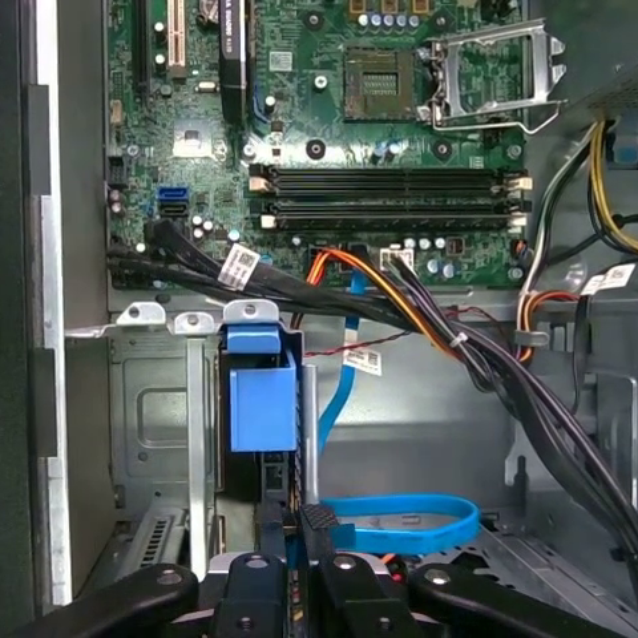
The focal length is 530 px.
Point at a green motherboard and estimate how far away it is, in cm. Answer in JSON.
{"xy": [338, 85], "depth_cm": 30.8}
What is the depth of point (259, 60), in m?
0.31
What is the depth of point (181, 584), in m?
0.10
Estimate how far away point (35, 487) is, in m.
0.15
